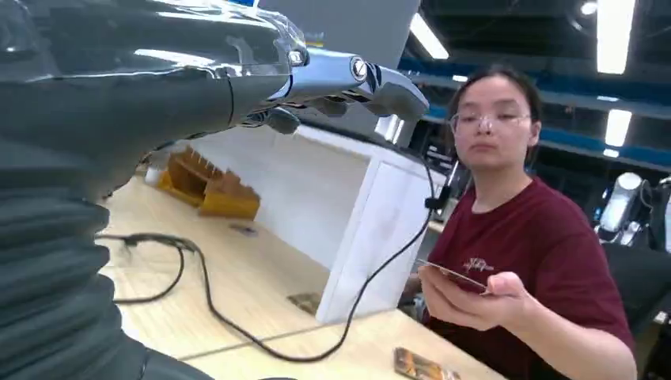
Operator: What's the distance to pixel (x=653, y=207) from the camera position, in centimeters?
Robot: Its depth is about 142.3 centimeters.
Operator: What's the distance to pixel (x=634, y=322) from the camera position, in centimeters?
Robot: Its depth is about 58.3 centimeters.
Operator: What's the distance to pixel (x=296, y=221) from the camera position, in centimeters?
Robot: Its depth is about 71.9 centimeters.
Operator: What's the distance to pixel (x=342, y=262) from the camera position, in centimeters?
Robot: Its depth is about 41.7 centimeters.
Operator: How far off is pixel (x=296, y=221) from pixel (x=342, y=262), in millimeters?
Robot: Close to 317 millimeters.
